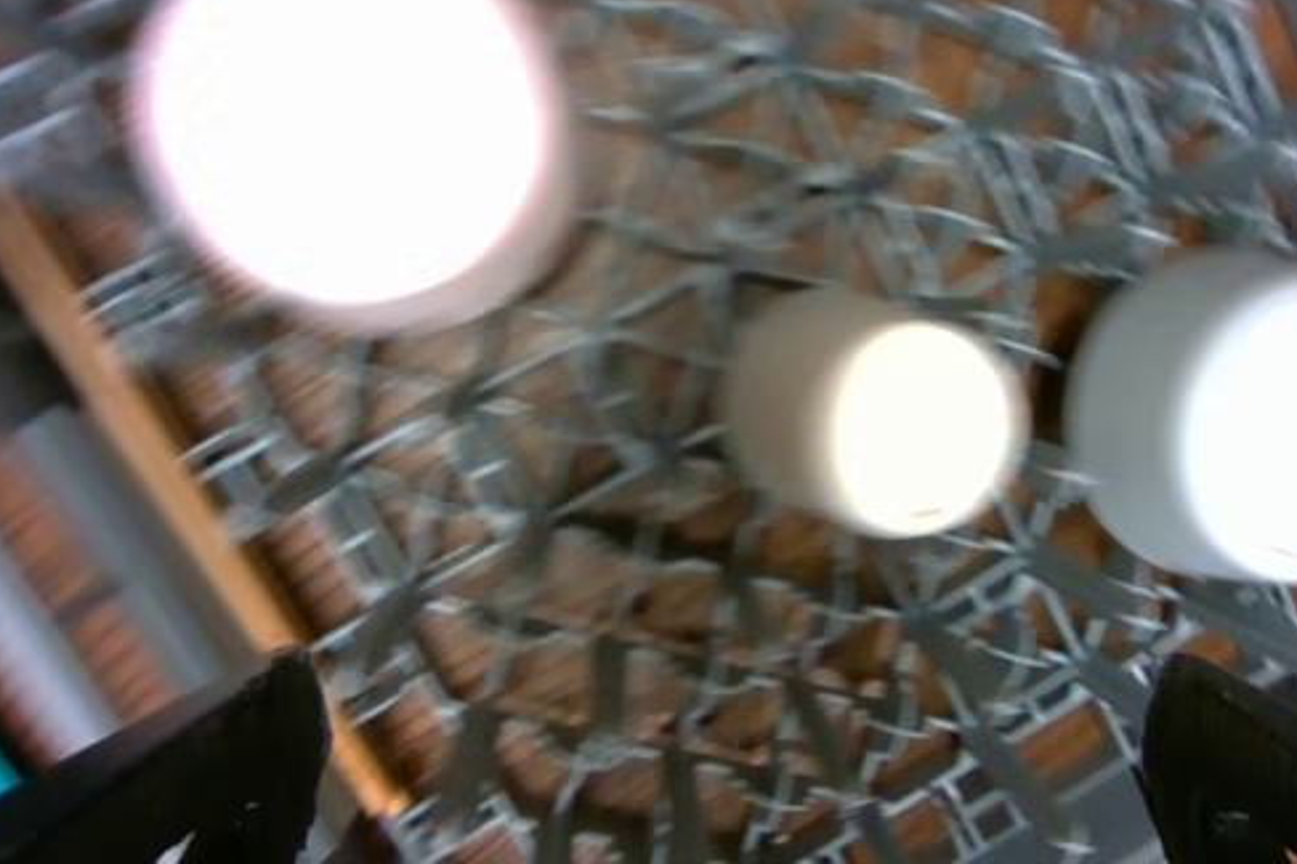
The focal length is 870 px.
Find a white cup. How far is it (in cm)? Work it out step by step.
Position in the image: (1261, 408)
Edge pixels: (1251, 577), (1274, 258)
Size in the image = sqrt((1274 - 1251)^2 + (577 - 258)^2) = 320 px
True size ≈ 10.0 cm
Depth = focal length * true size / size in the image = 870 * 10.0 / 320 = 27.2 cm
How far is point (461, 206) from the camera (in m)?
0.226
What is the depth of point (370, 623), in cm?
30.7
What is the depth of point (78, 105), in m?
0.283
